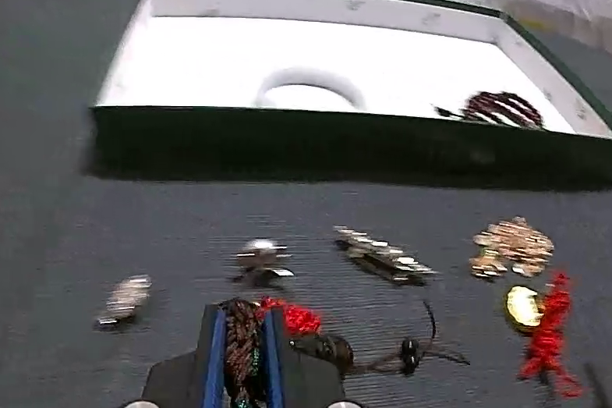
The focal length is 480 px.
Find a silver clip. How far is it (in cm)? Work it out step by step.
Position in the image: (125, 301)
Endpoints: (109, 330), (141, 275)
Apparent size = √((141 − 109)² + (330 − 275)²) = 64 px
Real size ≈ 2.4 cm
Depth = focal length × real size / apparent size = 480 × 2.4 / 64 = 18.0 cm
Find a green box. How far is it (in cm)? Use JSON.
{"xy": [402, 149], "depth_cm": 23.3}
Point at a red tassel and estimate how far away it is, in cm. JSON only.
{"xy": [543, 324], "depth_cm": 16.7}
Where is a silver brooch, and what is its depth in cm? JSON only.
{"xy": [383, 254], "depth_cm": 19.4}
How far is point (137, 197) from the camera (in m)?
0.221
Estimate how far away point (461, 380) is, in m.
0.159
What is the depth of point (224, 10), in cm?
38.2
